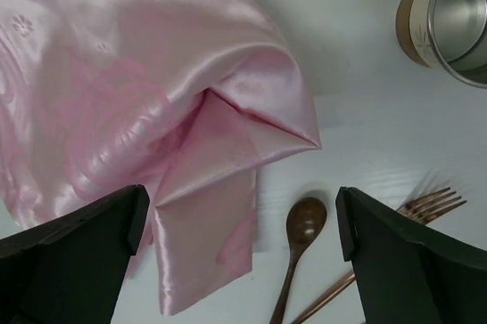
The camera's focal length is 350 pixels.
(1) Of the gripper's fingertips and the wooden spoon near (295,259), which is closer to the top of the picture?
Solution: the gripper's fingertips
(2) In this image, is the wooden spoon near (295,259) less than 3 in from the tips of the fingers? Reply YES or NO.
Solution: NO
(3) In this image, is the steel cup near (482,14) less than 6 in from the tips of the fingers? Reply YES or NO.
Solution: NO
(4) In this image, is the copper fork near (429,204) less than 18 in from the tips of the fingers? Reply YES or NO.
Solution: YES
